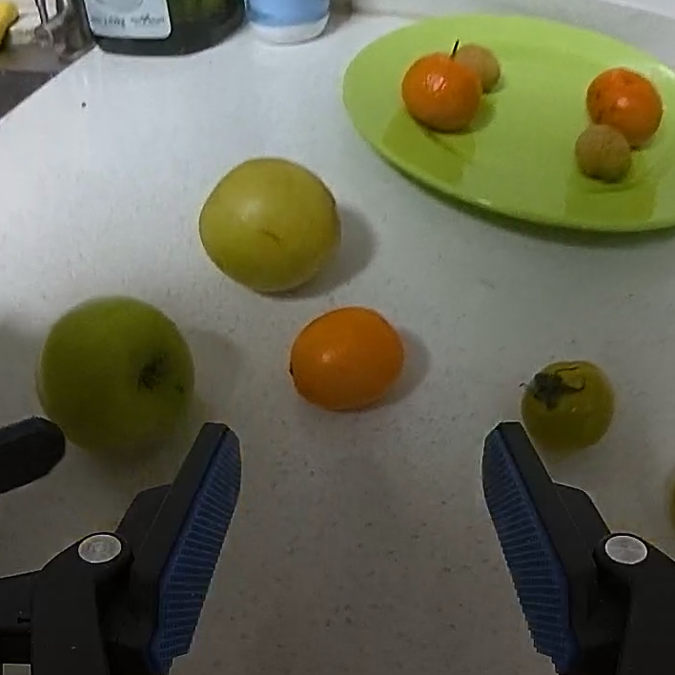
Which is nearer to us in this shot, the orange seen at (350, 355) or the small brown round fruit seen at (603, 153)?
=> orange
Estimate how far from the lens the apple seen at (116, 363) is. Measure in cm. Leave out the unit.
=> 15.2
Tell me the width of the orange seen at (350, 355) in the real world. Measure in cm. Leave out the unit.
=> 3.5
Range to the green plate seen at (514, 161) (cm)? Leave out the unit.
=> 27.9
